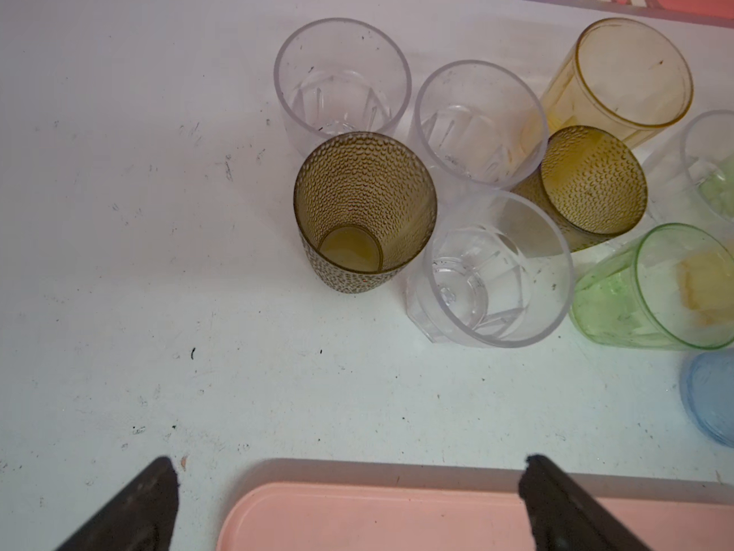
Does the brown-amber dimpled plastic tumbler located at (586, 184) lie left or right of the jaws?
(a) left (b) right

(b) right

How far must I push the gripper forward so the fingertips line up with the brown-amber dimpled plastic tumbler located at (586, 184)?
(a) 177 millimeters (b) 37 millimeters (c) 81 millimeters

(a) 177 millimeters

